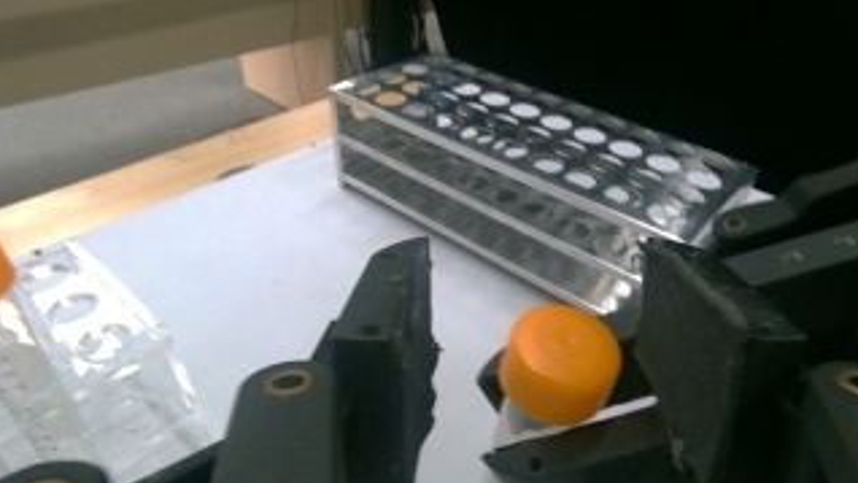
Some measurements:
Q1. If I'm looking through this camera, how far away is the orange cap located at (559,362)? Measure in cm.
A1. Relative to the camera, the orange cap located at (559,362) sits at a depth of 11.9 cm.

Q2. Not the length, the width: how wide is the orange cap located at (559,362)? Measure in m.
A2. To grasp the orange cap located at (559,362), the gripper must open about 0.023 m.

